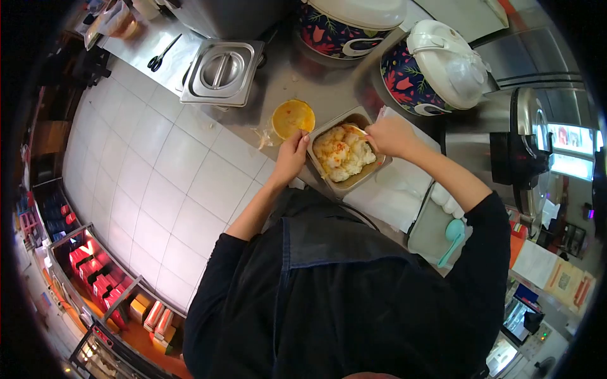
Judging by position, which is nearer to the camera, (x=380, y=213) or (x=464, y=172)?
(x=464, y=172)

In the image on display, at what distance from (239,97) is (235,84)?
1.41 inches

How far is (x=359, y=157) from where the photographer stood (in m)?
0.469

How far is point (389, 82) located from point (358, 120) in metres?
0.164

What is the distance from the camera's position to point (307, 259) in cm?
21.3

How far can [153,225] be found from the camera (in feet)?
4.260

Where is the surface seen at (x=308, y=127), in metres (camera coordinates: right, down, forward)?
(-0.005, -0.167, 0.458)

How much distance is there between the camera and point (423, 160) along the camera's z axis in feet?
0.982

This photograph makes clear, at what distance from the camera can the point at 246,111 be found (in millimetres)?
515

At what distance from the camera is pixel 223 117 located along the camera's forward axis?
445 millimetres

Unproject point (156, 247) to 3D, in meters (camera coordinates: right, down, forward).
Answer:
(-1.430, 0.484, 1.335)

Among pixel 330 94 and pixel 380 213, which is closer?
pixel 380 213

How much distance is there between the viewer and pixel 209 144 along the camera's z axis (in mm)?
1237

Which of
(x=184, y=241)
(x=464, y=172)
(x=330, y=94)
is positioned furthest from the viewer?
(x=184, y=241)

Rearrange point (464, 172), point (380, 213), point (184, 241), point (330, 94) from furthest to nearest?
point (184, 241)
point (330, 94)
point (380, 213)
point (464, 172)

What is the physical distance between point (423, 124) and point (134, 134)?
96.04 inches

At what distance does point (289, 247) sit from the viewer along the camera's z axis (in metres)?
0.232

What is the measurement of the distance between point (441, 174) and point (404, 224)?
1.033 feet

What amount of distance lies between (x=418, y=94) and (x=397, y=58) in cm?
10.6

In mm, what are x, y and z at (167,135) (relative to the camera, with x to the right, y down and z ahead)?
(-1126, -470, 1171)

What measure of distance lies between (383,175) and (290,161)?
0.956ft

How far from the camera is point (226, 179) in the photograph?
129.5 cm
